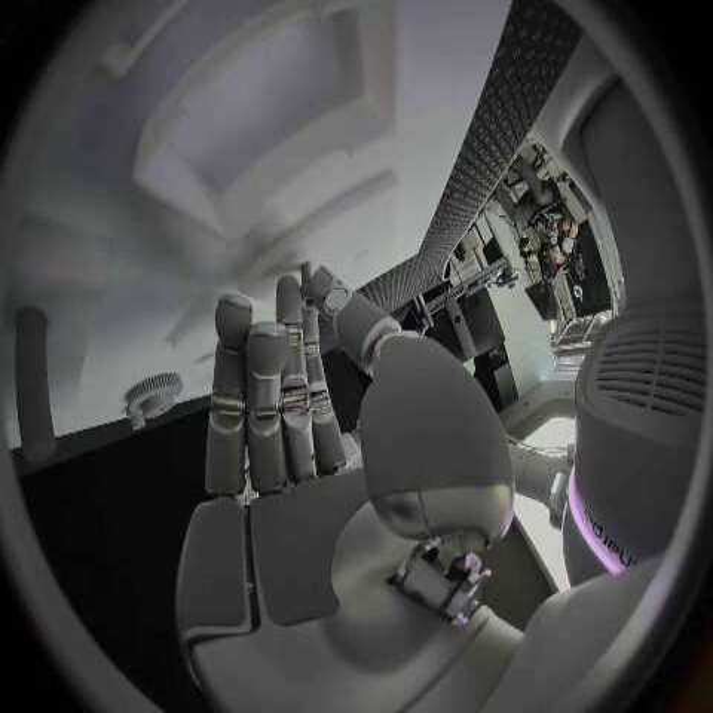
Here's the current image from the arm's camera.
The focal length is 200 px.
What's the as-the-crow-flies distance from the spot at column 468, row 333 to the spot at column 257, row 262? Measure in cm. 129
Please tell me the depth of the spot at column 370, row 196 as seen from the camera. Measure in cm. 10
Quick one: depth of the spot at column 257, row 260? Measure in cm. 10
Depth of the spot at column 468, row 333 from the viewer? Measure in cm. 112
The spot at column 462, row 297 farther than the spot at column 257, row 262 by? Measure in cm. 111
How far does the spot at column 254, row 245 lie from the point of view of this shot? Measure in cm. 9
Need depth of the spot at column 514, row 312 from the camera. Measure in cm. 249
